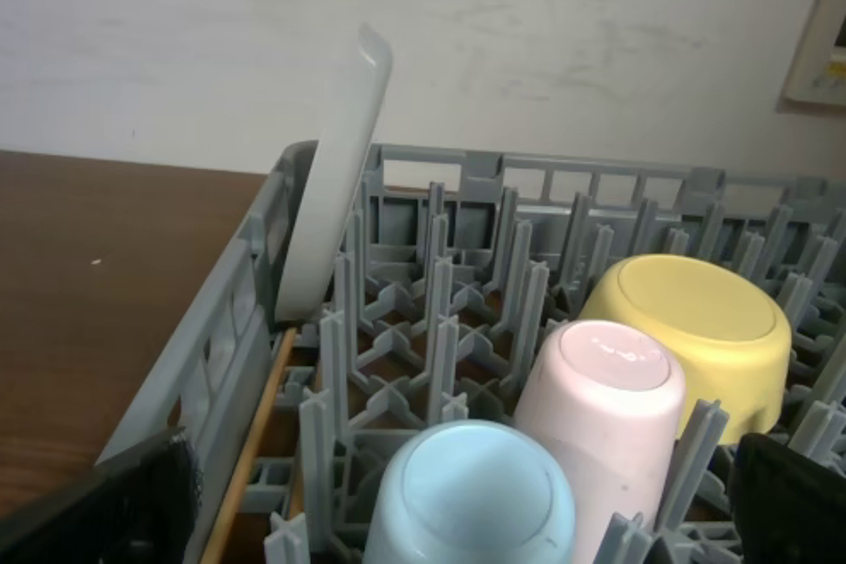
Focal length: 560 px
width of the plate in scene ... 23 mm
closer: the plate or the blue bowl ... the blue bowl
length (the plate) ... 162 mm
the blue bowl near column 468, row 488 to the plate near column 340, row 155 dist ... 171 mm
